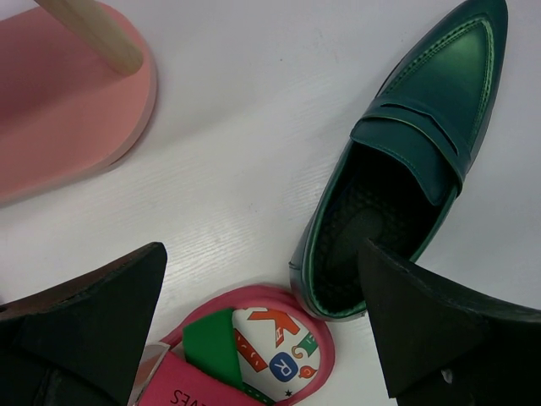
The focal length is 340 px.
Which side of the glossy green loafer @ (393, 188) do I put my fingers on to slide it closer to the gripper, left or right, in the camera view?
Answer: right
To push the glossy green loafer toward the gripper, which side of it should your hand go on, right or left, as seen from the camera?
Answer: right
